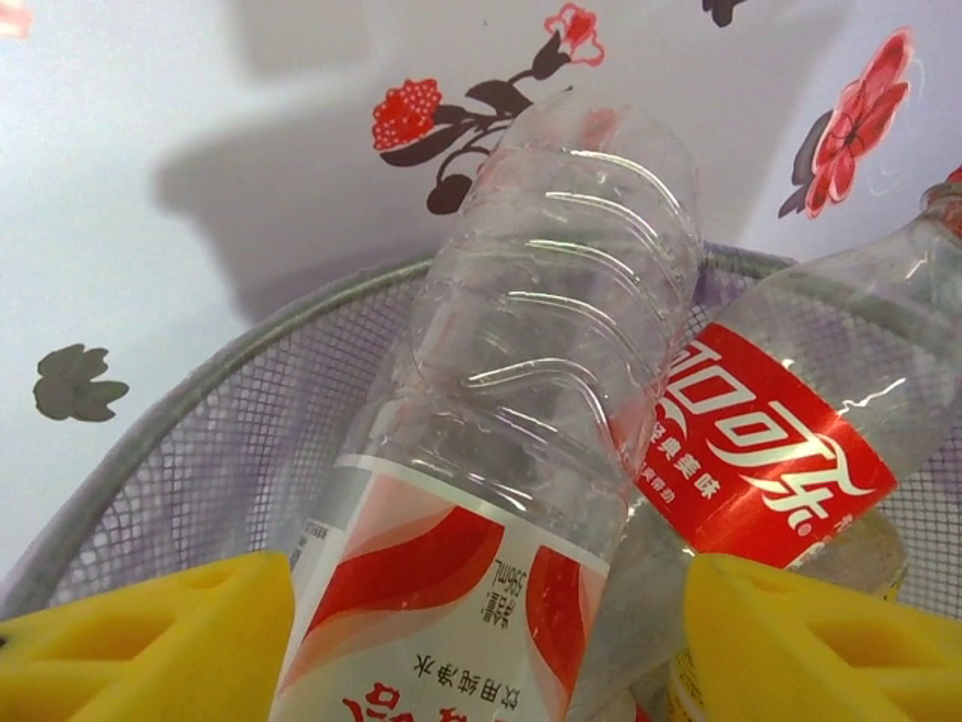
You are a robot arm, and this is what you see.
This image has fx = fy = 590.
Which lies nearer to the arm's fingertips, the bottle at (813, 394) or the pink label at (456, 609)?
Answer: pink label
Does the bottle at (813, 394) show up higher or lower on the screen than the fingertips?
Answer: higher
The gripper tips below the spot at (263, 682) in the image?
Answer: no
